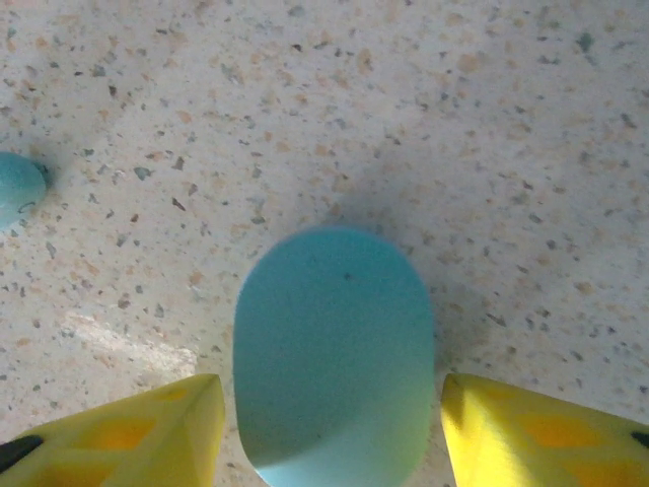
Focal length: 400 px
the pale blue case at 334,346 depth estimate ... 77mm.
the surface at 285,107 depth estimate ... 96mm.
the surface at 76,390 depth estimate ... 108mm.
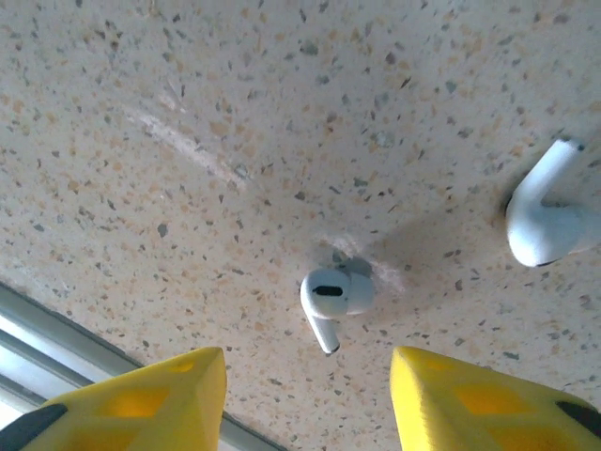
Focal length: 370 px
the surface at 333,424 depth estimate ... 149mm.
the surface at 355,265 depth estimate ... 117mm.
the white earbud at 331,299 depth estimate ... 110mm.
